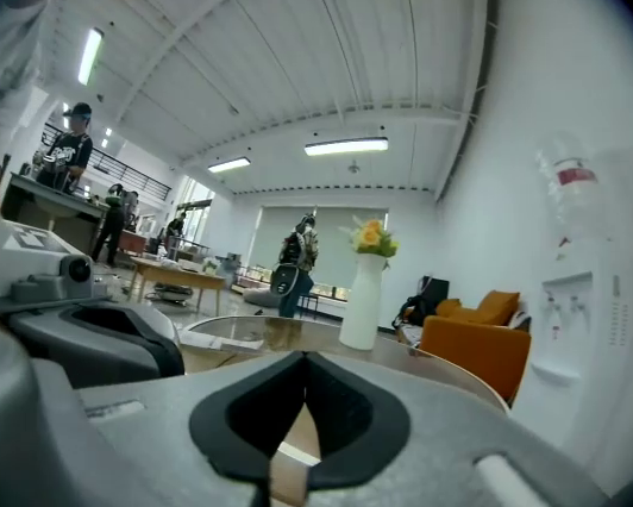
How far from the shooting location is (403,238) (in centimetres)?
349.3

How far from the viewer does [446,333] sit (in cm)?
81.4

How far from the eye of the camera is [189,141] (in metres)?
2.944

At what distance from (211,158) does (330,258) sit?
3525 millimetres

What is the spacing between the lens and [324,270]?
13.429ft

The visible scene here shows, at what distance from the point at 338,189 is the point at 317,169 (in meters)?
0.835

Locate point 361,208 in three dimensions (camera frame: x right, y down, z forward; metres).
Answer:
(1.044, -1.045, 4.098)

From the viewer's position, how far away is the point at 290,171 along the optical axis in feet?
12.661

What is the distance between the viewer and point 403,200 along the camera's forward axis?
11.975 ft

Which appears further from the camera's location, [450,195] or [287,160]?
[287,160]

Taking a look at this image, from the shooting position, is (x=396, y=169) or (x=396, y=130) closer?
(x=396, y=130)

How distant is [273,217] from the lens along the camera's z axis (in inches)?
191.49

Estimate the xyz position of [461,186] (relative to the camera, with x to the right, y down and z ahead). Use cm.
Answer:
(213.9, -100.9, 219.1)

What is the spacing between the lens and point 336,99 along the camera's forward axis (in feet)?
6.098

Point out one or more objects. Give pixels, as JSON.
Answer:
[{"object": "orange sofa", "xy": [472, 338]}]

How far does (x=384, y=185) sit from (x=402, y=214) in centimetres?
74.6

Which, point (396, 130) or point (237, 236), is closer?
point (396, 130)

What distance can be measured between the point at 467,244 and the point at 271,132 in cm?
324.7
